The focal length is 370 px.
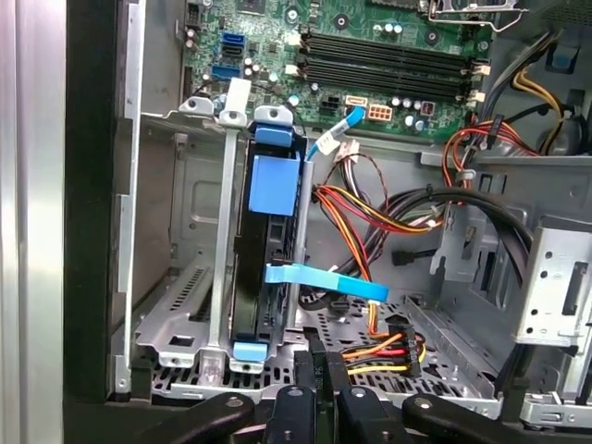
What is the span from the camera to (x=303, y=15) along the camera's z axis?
0.285 m

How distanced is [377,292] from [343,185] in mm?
156

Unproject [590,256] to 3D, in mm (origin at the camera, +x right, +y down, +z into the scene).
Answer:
(146, 15, 179)

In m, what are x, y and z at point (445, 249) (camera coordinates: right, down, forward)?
(0.116, 0.017, 0.283)

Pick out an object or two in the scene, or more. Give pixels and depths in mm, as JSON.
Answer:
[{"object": "blue-framed disk", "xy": [268, 250], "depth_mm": 178}]

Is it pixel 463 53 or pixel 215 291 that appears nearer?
pixel 215 291

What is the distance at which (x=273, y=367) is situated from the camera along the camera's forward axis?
196mm

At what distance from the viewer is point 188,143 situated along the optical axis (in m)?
0.311

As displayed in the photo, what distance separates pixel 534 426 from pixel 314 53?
11.03 inches

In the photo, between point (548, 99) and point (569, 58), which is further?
point (569, 58)

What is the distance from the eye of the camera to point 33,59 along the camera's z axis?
0.297m

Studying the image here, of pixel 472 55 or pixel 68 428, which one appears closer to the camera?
pixel 68 428

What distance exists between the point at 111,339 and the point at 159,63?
0.575 ft

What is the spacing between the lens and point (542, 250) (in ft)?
0.579

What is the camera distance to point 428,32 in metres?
0.292

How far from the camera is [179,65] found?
0.927 feet

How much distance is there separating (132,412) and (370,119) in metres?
0.256

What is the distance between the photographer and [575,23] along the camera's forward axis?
269 mm
